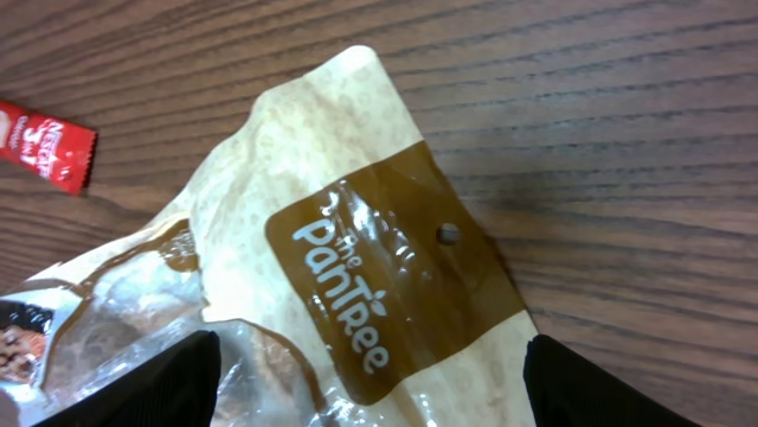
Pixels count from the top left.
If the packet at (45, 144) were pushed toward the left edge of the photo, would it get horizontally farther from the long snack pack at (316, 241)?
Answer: Yes.
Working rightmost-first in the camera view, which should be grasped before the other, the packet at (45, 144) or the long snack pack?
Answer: The long snack pack.
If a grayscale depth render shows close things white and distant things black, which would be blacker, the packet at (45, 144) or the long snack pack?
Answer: The packet.
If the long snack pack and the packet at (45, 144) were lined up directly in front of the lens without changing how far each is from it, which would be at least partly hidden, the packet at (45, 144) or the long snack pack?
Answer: The packet.
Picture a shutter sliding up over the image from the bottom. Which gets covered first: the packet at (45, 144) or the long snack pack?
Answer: The long snack pack.
